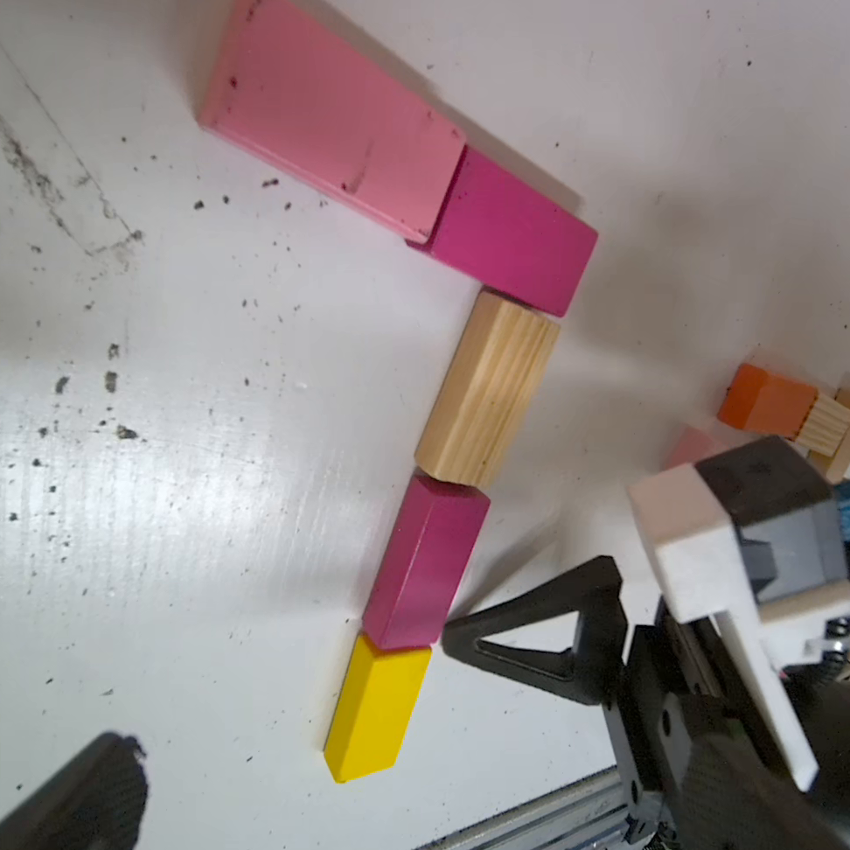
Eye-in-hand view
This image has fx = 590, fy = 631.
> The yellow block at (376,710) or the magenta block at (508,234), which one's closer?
The magenta block
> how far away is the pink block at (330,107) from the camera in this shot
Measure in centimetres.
13.3 centimetres
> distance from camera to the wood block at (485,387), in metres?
0.194 metres
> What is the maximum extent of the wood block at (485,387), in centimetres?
6.0 centimetres
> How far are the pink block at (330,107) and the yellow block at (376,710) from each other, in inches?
7.7 inches
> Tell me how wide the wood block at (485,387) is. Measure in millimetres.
31 millimetres
